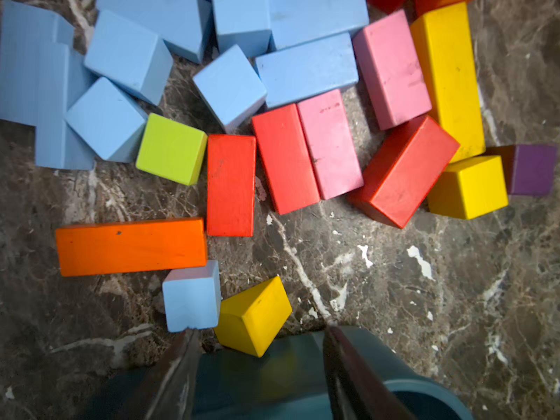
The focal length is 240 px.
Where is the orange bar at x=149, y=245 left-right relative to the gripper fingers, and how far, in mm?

68 left

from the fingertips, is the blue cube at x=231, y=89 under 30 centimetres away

Yes

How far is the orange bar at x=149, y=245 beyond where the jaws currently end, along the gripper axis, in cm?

6.0

